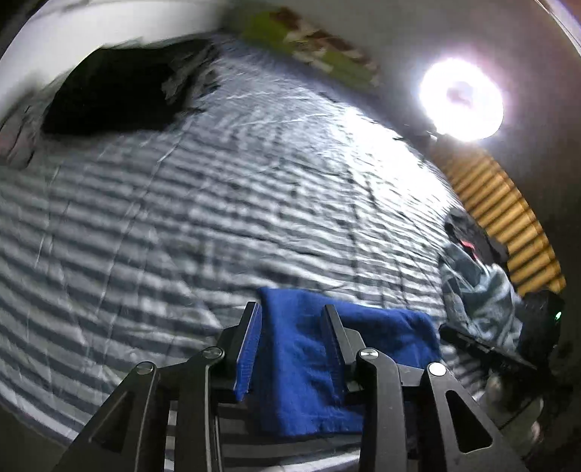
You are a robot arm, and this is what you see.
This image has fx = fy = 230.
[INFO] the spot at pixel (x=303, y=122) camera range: 52.0cm.
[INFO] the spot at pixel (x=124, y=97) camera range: 21.6cm.
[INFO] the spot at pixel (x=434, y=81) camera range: 58.2cm.
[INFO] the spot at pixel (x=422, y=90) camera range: 64.2cm.
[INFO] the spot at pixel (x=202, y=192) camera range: 27.8cm.
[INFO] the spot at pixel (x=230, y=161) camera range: 33.3cm.
